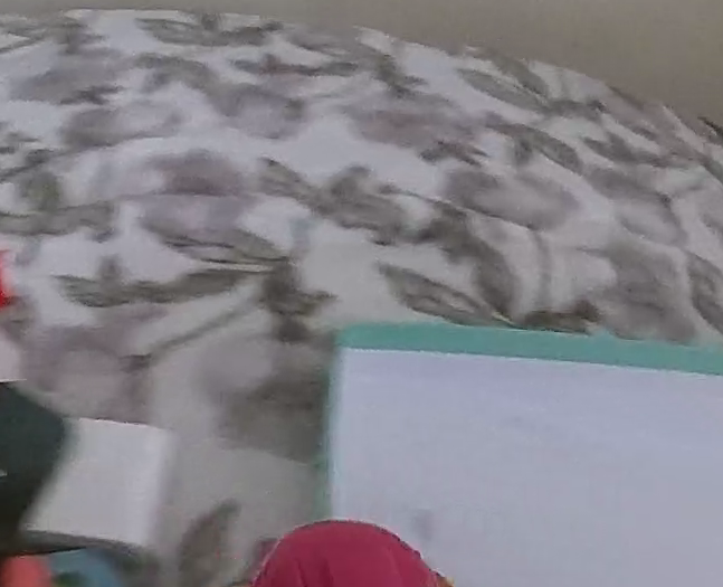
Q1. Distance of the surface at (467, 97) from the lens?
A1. Its depth is about 0.399 m.

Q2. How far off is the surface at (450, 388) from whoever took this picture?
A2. I'd say 0.257 m.

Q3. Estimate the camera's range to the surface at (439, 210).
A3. Roughly 0.317 m.

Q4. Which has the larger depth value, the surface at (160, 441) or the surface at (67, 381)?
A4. Probably the surface at (67, 381).

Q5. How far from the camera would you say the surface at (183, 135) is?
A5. I'd say 0.348 m.

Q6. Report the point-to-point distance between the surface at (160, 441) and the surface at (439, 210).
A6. It's about 0.169 m.

